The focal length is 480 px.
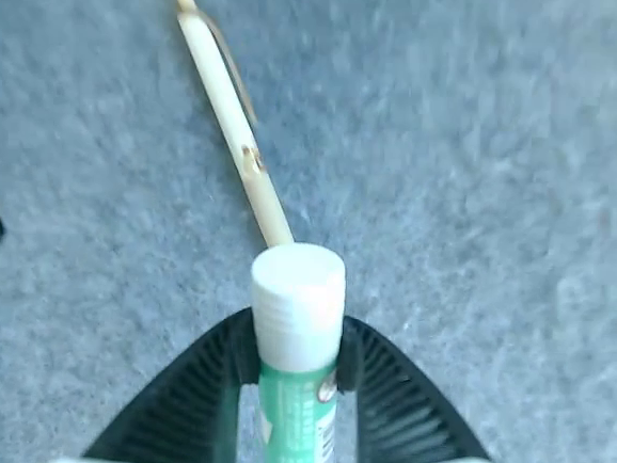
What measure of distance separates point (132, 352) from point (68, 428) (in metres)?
0.04

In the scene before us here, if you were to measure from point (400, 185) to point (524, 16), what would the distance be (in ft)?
0.28

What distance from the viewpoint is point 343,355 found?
11.8 cm

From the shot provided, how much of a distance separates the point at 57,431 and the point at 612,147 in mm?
263

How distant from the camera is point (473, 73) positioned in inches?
7.85

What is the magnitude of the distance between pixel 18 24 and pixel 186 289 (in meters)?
0.12

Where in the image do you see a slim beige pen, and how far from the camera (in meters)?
[231, 116], 0.187 meters

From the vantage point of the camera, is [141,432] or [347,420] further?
[347,420]

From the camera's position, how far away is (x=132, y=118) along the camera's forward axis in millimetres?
190

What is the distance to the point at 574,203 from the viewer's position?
8.23 inches

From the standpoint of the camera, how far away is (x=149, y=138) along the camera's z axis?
0.19 meters

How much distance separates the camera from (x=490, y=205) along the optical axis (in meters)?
0.20

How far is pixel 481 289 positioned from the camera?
0.21 meters

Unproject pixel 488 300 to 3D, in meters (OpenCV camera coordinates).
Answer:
(0.079, 0.030, 0.209)

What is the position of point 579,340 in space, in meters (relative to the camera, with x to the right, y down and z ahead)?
(0.122, 0.049, 0.215)

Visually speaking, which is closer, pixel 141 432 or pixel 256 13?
pixel 141 432

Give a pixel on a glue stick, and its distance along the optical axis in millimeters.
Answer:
(297, 287), 106 millimeters

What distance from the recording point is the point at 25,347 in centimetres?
19.4
